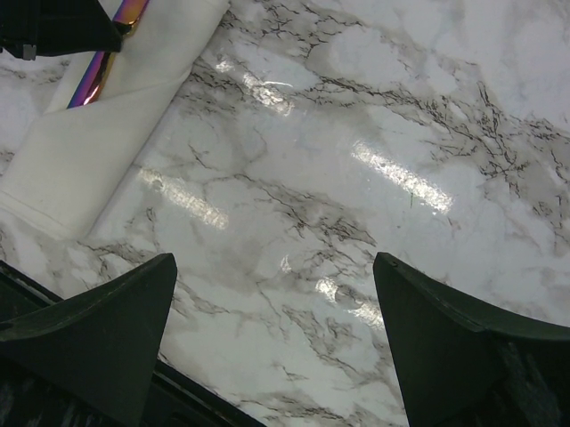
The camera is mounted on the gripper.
<question>Would moving the gripper 8 cm in its pointing direction leave it still before the napkin seen at x=76, y=155?
A. No
B. Yes</question>
<answer>B. Yes</answer>
<question>How far do I need to slide sideways to line up with the napkin seen at x=76, y=155?
A. 17.5 cm to the left
B. 17.5 cm to the right</question>
<answer>A. 17.5 cm to the left</answer>
